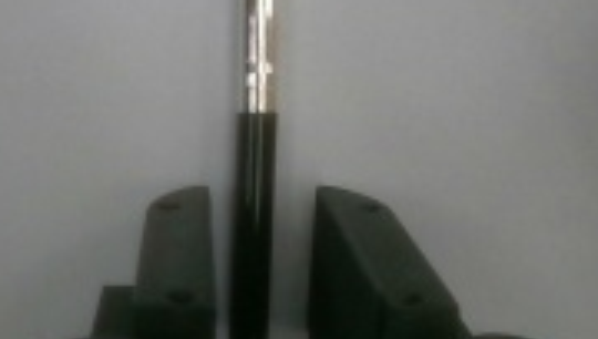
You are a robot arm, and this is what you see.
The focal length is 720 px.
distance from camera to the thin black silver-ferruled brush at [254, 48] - 115 millimetres
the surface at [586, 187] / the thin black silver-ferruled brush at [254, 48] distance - 58 millimetres
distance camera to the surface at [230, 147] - 115 millimetres
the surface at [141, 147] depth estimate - 113 millimetres
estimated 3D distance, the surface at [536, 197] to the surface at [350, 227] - 48 millimetres
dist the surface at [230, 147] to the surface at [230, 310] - 26 millimetres
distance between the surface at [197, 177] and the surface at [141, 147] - 10 millimetres
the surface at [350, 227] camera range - 86 millimetres
